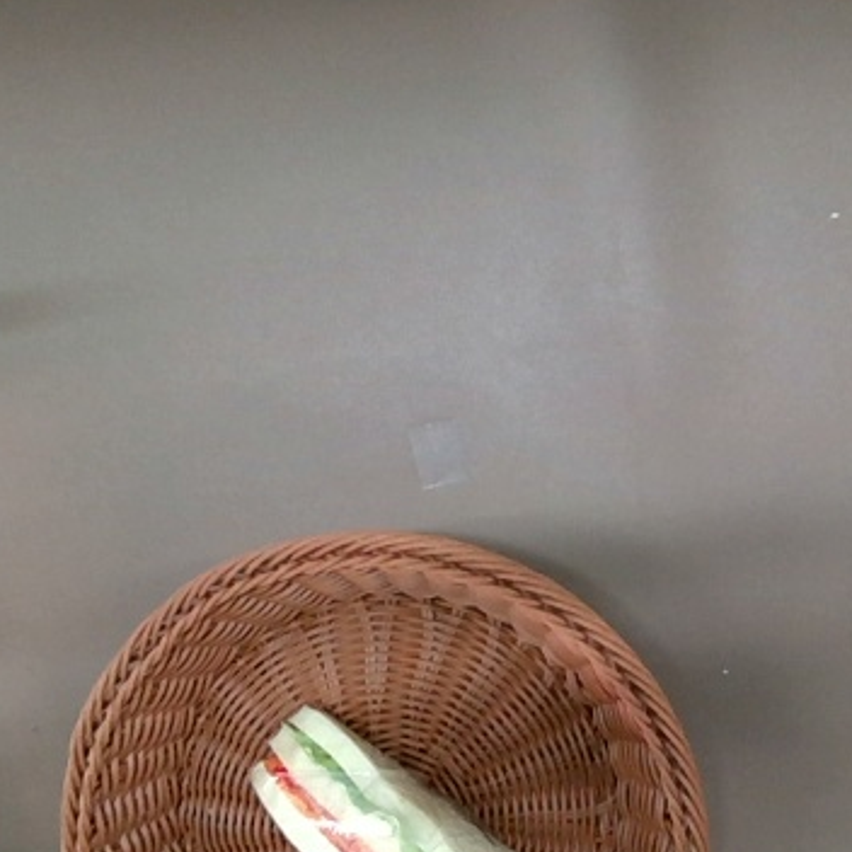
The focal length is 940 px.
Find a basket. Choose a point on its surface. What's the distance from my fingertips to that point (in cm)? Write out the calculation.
Where the fingertips would meet: at (453, 849), depth ≈ 16.3 cm
Basket: at (202, 678), depth ≈ 46.2 cm
Ahead = object depth − fingertip depth = 46.2 − 16.3 = 29.9 cm
Right of the fingertips ≈ -14.6 cm
Down from the fingertips ≈ 1.2 cm
Distance = √(ahead² + right² + down²) = √(29.9² + (-14.6)² + 1.2²) = 33.3 cm
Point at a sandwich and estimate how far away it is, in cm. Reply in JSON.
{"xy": [390, 850], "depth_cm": 39.0}
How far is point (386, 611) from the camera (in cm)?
46.0
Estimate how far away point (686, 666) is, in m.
0.468
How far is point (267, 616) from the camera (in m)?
0.447
